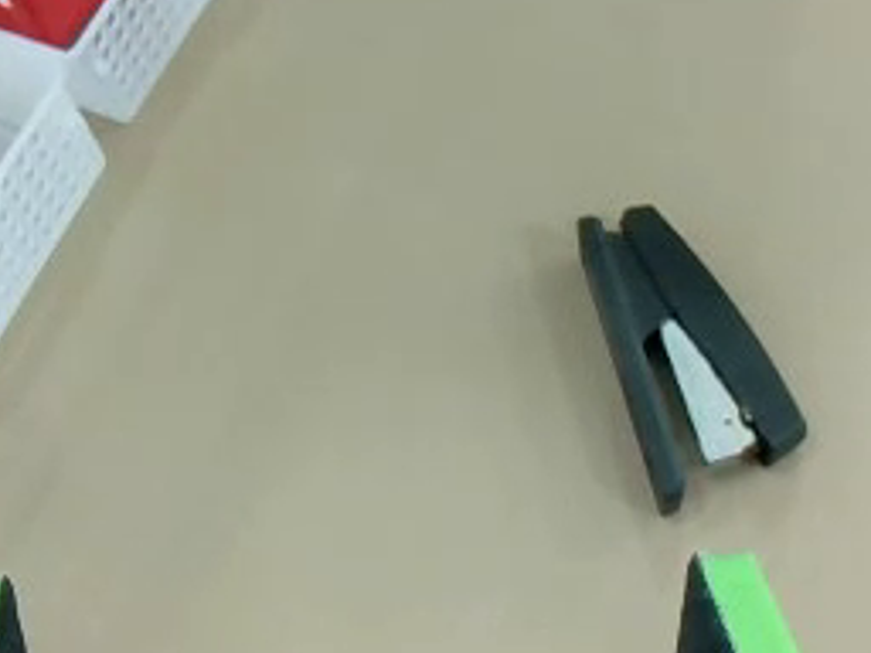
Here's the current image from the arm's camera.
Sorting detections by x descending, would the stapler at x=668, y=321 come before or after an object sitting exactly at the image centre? before
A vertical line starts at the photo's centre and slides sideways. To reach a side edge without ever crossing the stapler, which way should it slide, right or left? left
